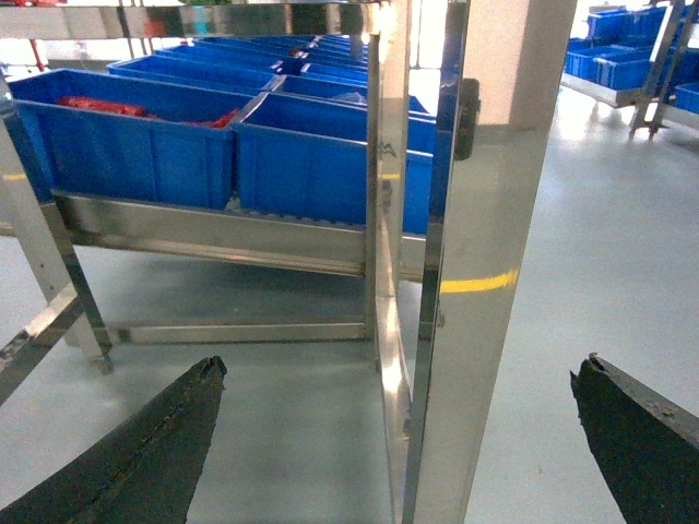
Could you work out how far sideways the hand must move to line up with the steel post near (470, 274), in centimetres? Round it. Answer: Roughly 4 centimetres right for the steel post near (470, 274).
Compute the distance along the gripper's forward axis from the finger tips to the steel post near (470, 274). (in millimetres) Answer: Something like 98 millimetres.
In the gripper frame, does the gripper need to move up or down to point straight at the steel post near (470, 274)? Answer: For pointing at the steel post near (470, 274), the required vertical shift in the gripper frame is down.
